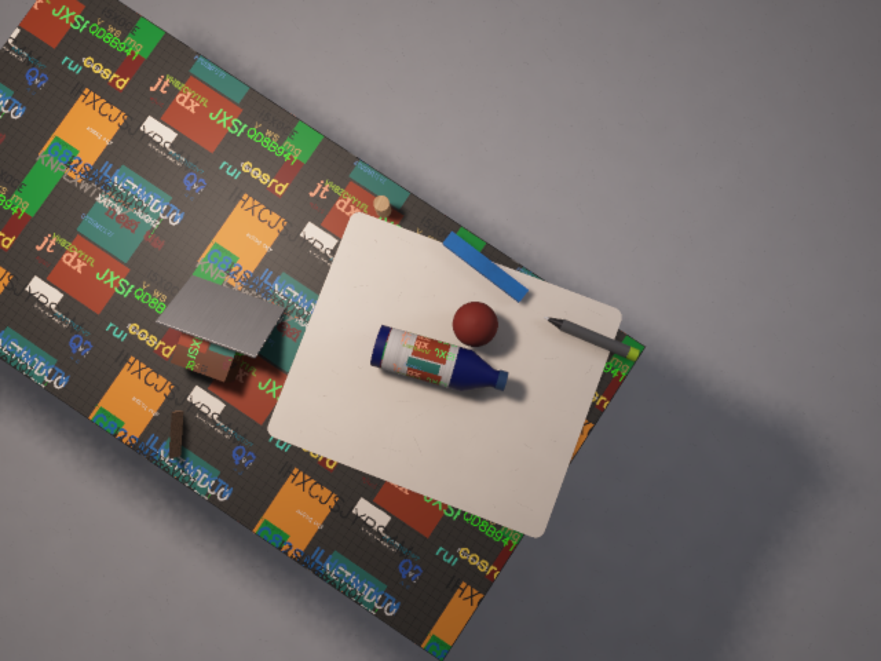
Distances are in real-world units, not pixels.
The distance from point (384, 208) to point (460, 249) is 12.8 centimeters.
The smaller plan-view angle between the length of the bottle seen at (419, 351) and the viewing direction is 74 deg.
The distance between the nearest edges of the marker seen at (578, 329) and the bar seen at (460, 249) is 4.2 centimeters.
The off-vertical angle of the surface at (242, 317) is 50 deg.
